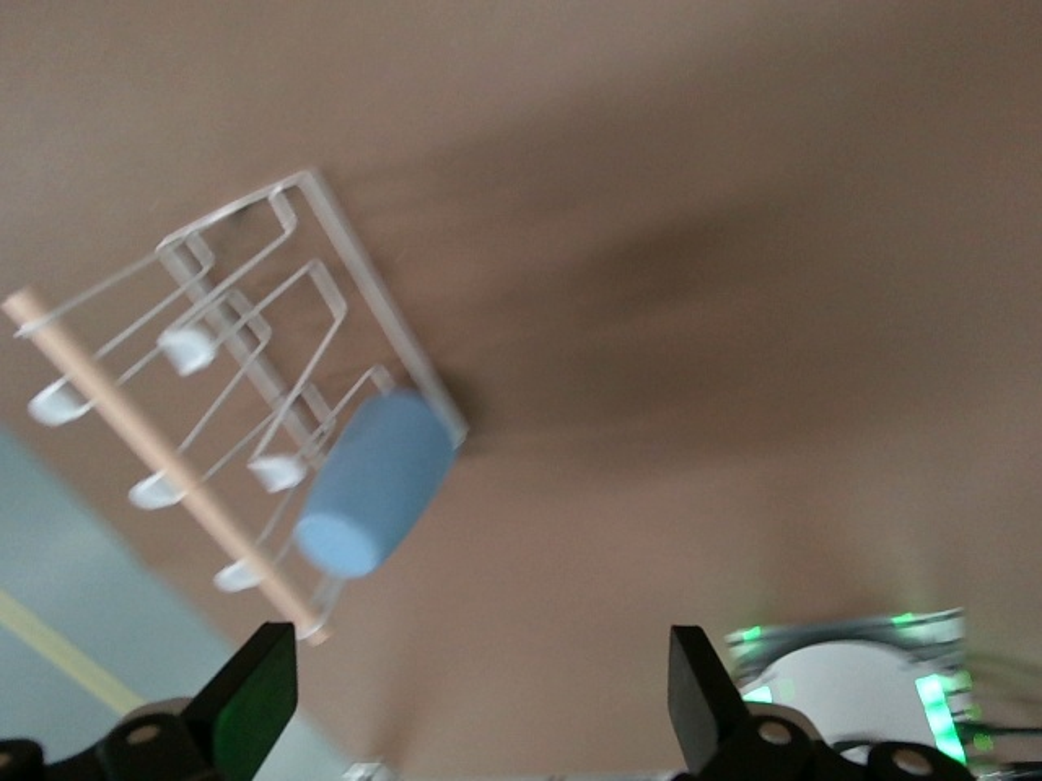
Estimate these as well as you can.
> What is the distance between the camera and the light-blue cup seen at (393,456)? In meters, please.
0.397
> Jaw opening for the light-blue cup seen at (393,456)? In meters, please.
0.068
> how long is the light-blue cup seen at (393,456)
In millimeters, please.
128
